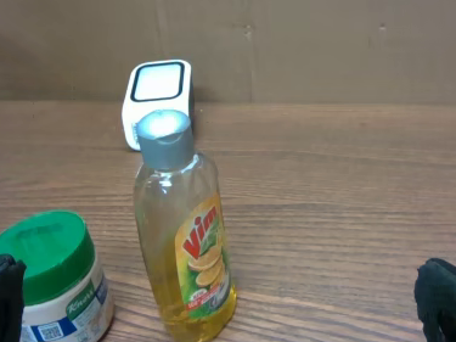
To line the green-lidded jar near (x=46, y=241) up with the gripper, the robot's other arm would have to move it in this image to the right.
If the bottle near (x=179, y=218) were picked up and set down at the green-lidded jar, it would have traveled across the image to the left.
